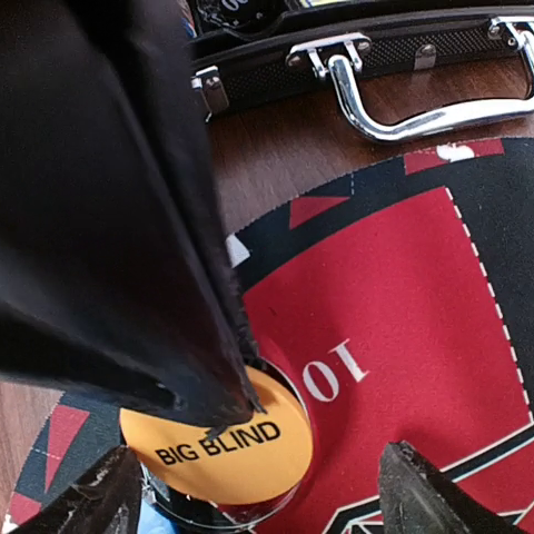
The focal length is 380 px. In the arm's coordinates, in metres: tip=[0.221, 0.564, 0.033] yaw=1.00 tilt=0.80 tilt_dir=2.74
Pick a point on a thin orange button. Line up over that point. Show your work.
Thin orange button: pixel (259, 458)
Spot straight below the gripper: (258, 467)
Offset right in the image ≈ 0.003 m
Offset up in the image ≈ 0.004 m
Image right, in the arm's axes = (cos(yaw), sin(yaw)) = (cos(1.00), sin(1.00)) = (0.540, 0.841)
Image up, in the arm's axes = (-sin(yaw), cos(yaw)) = (-0.841, 0.540)
Move = offset right * image right + offset up * image up = 0.003 * (0.540, 0.841) + 0.004 * (-0.841, 0.540) = (-0.002, 0.005) m
Target = tip + move = (0.221, 0.564) + (-0.002, 0.005) = (0.219, 0.569) m
Distance to move = sqrt((-0.002)^2 + 0.005^2) = 0.005 m
Lined up to begin with (within 0.02 m)? 0.005 < 0.02, so yes
